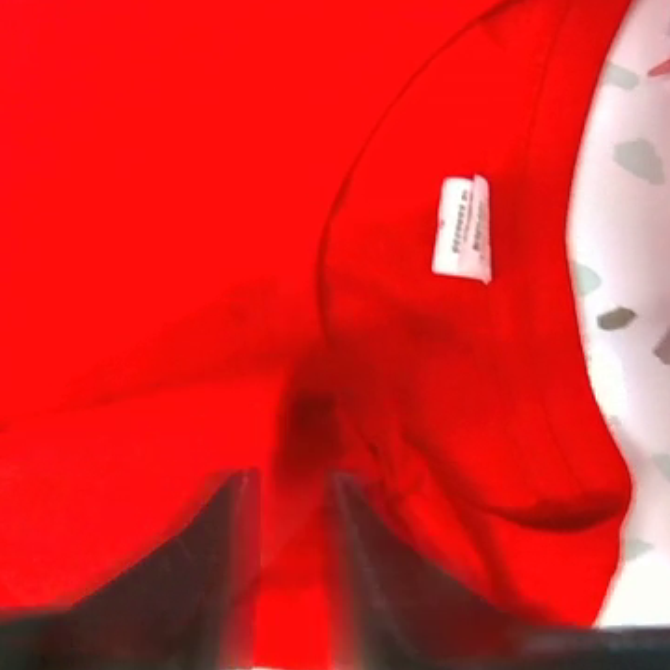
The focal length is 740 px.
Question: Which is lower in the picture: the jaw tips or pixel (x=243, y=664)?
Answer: Pixel (x=243, y=664).

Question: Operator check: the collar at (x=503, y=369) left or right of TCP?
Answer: Right.

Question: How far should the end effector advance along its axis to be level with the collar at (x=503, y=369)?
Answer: 68 millimeters.

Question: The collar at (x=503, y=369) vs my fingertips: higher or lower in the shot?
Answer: Higher.

